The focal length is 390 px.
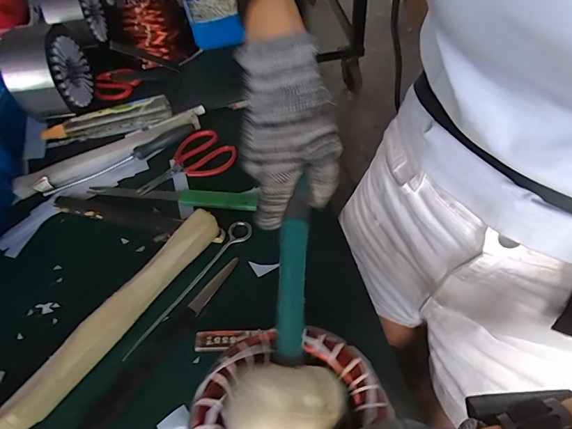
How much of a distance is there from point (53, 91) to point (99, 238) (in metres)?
0.26

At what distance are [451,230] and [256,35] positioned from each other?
0.23 m

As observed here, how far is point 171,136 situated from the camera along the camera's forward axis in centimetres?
62.8

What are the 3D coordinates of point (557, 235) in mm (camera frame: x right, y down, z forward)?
(186, 15, 265)

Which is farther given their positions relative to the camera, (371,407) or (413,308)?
(413,308)

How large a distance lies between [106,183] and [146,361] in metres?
0.29

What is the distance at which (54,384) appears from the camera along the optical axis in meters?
0.39

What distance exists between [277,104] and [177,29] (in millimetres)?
646

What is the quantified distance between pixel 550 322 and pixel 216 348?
1.069 ft

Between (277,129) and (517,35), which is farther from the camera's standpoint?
(277,129)

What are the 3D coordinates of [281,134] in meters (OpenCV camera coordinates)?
(-0.003, -0.057, 0.272)

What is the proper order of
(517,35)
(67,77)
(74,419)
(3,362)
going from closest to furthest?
(517,35), (74,419), (3,362), (67,77)

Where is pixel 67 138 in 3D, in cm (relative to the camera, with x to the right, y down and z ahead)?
(-36.4, -12.6, 64.3)

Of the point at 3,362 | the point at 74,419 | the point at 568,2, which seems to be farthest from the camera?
the point at 3,362

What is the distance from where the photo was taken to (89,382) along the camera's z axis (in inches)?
16.33

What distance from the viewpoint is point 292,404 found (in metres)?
0.24

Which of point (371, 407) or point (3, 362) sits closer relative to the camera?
point (371, 407)

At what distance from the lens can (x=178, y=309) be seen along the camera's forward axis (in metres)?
0.46

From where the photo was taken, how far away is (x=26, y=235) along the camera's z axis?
547mm

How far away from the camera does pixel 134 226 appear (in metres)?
0.54

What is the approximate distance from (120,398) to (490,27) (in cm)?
45.0

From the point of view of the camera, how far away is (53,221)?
1.803 ft

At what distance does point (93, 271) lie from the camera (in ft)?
1.66
